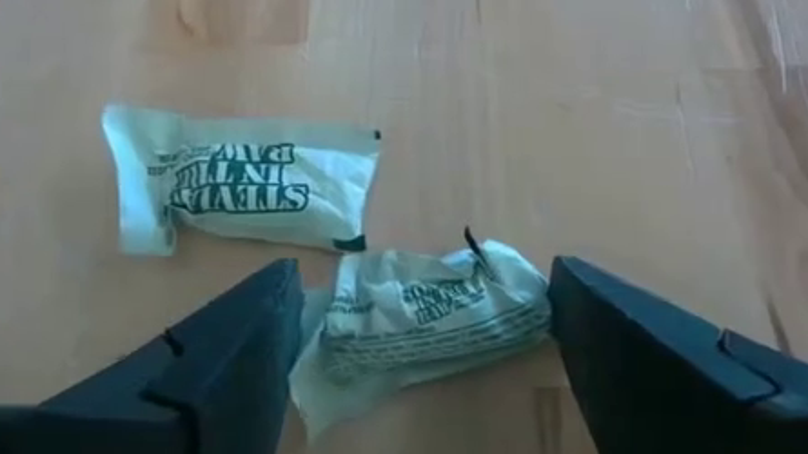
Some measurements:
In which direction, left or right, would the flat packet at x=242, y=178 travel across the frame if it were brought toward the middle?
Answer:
Right
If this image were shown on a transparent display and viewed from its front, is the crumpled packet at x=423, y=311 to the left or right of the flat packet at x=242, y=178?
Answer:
Right
